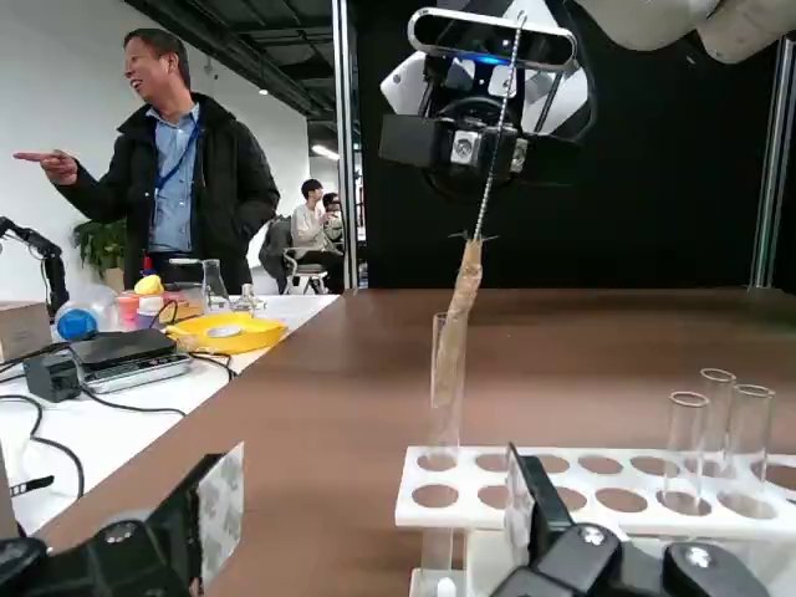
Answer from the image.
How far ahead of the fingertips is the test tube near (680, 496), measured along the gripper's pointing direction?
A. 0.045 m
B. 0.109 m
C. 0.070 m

C

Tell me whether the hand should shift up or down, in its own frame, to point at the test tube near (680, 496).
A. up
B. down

B

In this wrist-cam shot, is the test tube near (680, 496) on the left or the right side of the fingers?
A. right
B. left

A

